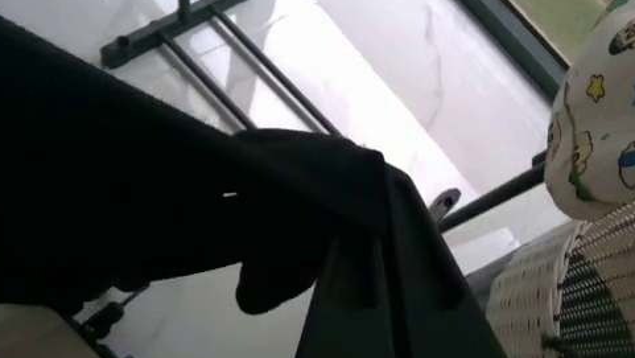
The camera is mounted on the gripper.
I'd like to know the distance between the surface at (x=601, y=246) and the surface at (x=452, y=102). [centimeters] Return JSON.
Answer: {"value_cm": 56.6}
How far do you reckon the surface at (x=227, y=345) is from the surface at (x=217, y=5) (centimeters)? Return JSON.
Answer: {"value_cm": 75.1}
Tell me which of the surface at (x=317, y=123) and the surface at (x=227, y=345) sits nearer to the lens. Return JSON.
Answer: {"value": "surface at (x=227, y=345)"}
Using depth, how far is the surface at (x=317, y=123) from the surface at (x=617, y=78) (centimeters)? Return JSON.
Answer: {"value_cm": 70.5}
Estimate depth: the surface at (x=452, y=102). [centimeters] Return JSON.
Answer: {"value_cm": 112.9}
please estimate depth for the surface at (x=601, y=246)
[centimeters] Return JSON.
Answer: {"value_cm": 67.1}
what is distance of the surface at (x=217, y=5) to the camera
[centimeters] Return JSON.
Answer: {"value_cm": 102.0}
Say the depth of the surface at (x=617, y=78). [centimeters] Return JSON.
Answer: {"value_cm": 34.1}
